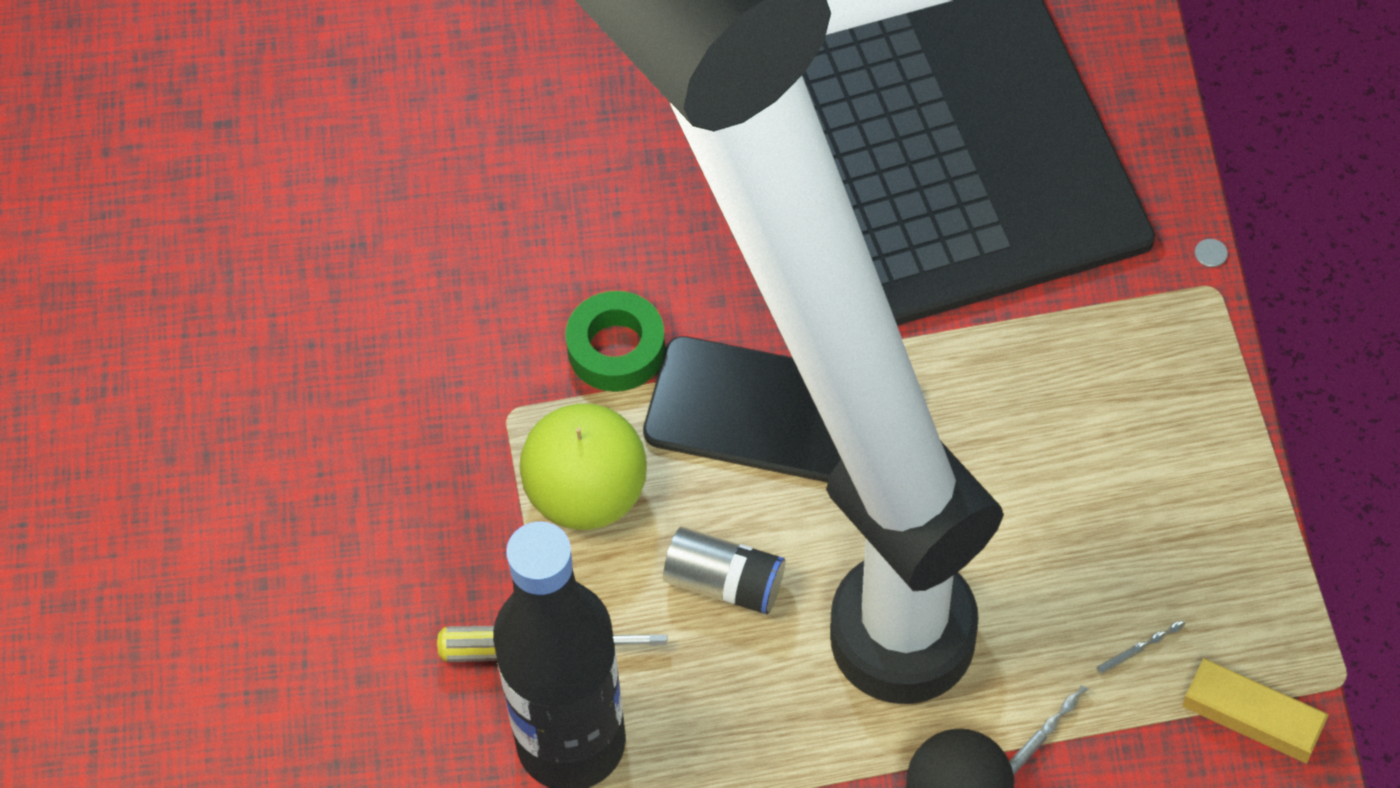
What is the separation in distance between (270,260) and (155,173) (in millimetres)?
99

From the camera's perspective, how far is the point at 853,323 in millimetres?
1145

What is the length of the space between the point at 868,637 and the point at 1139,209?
335 mm

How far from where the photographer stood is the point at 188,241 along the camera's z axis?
5.559ft

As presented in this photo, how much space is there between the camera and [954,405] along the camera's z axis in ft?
5.327

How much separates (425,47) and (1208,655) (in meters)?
0.617

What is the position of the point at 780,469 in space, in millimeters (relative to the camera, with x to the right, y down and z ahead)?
(46, 43, 1599)

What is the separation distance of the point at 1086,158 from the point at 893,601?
367 mm

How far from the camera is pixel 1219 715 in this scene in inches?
59.55

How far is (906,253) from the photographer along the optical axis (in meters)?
1.662

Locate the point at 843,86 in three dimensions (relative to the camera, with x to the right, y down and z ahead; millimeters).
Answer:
(88, -188, 1724)

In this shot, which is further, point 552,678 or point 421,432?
point 421,432

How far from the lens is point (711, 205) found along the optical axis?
5.569 ft

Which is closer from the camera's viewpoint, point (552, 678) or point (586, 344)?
point (552, 678)

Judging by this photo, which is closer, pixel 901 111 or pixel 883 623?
pixel 883 623

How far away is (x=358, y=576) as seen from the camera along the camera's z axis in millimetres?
1581

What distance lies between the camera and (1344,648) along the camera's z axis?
2.465 m
